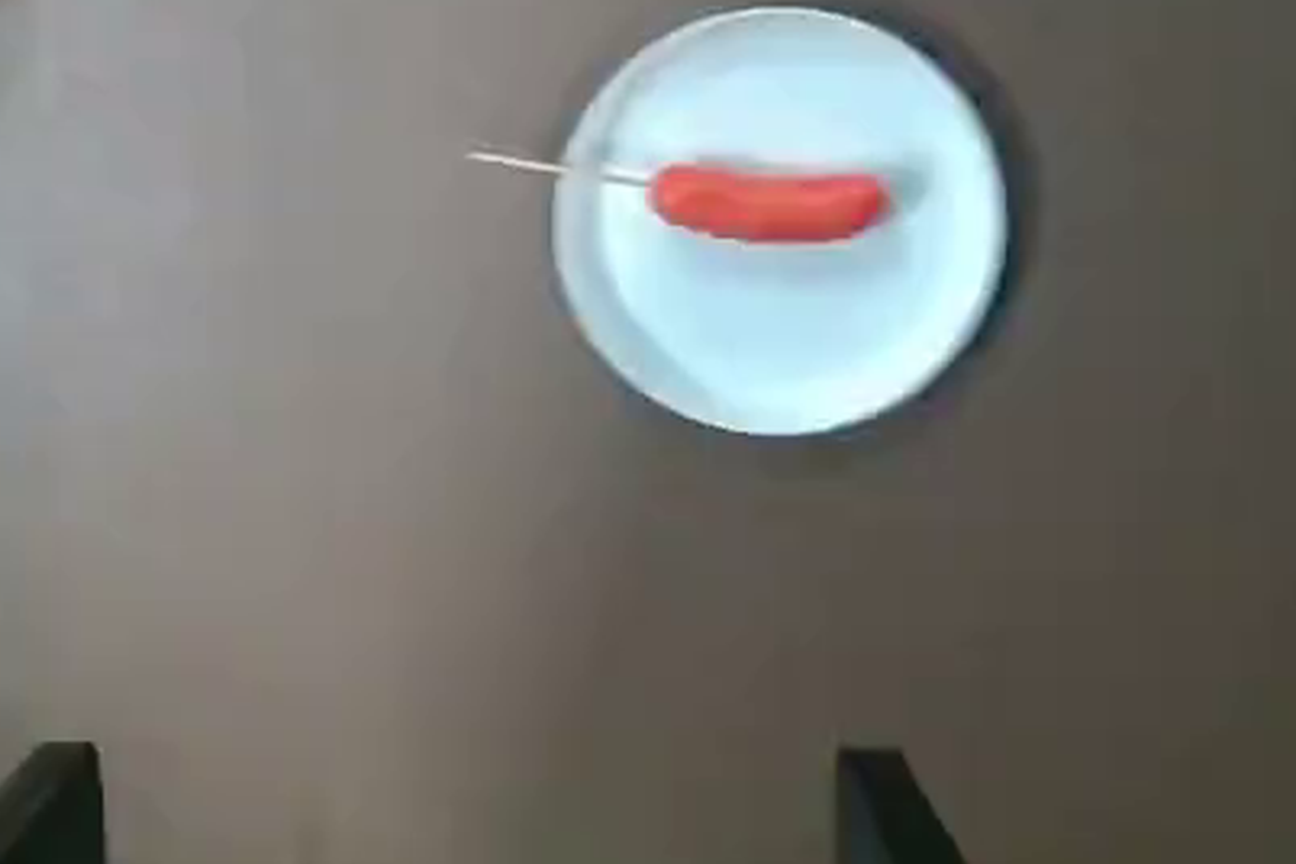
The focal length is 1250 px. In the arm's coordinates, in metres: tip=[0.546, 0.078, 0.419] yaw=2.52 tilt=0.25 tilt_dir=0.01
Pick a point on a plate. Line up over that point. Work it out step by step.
Plate: at (778, 349)
Spot straight below the gripper: (717, 217)
Offset right in the image ≈ 0.026 m
Offset up in the image ≈ -0.064 m
Image right, in the arm's axes = (cos(yaw), sin(yaw)) = (cos(2.52), sin(2.52)) = (-0.813, 0.582)
Image up, in the arm's axes = (-sin(yaw), cos(yaw)) = (-0.582, -0.813)
Move = offset right * image right + offset up * image up = 0.026 * (-0.813, 0.582) + (-0.064) * (-0.582, -0.813) = (0.016, 0.067) m
New position = tip + move = (0.546, 0.078) + (0.016, 0.067) = (0.562, 0.145) m
Distance to move = sqrt(0.016^2 + 0.067^2) = 0.069 m
Lined up to begin with (within 0.02 m)? 0.069 >= 0.02, so no
